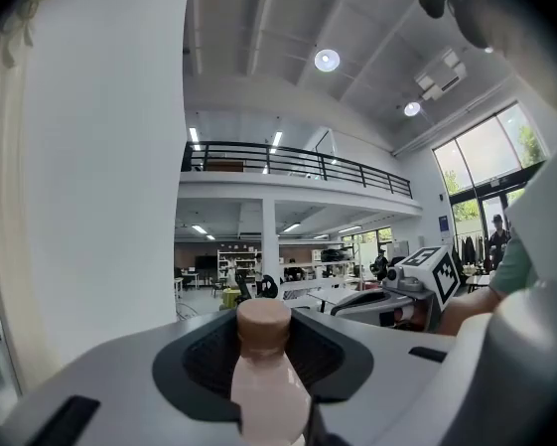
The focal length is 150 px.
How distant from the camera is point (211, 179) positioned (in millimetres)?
2090

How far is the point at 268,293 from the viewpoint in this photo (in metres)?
1.195

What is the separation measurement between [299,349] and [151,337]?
0.085m

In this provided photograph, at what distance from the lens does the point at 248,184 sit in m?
2.277

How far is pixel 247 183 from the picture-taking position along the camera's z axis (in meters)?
2.252

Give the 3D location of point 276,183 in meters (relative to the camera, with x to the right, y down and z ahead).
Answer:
(-0.028, -0.626, 2.323)

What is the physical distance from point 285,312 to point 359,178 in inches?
137.25

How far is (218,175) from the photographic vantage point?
2.131 m

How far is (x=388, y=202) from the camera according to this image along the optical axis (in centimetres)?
297.5

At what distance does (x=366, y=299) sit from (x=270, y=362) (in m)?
0.184

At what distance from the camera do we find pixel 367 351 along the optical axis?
0.047 meters

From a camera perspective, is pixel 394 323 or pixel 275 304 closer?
pixel 275 304

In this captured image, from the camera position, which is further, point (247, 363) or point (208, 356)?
point (247, 363)

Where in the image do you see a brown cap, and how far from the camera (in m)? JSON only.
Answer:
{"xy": [263, 321], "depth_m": 0.081}

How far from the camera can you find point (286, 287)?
8.258 ft

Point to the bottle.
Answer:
(265, 392)

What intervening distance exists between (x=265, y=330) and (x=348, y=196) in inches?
117.68

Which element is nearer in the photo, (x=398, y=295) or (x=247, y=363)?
(x=247, y=363)

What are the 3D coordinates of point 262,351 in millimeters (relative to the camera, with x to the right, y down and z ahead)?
(-10, 87, 81)
